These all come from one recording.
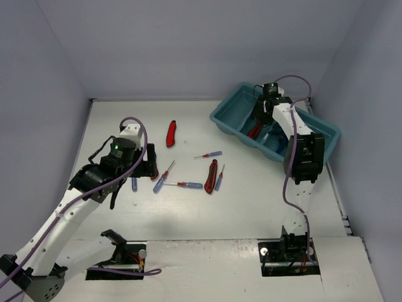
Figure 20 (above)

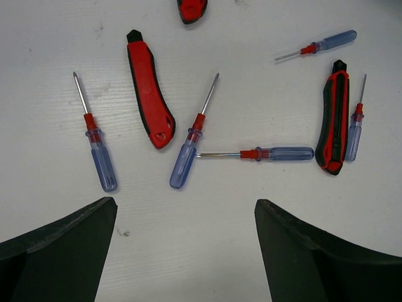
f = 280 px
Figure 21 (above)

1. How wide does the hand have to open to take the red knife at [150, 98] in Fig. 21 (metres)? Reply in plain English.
I'd put it at 0.031 metres.
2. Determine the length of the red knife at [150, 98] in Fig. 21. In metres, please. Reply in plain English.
My estimate is 0.155 metres.
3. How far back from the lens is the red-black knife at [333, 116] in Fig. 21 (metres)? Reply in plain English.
That's 0.376 metres.
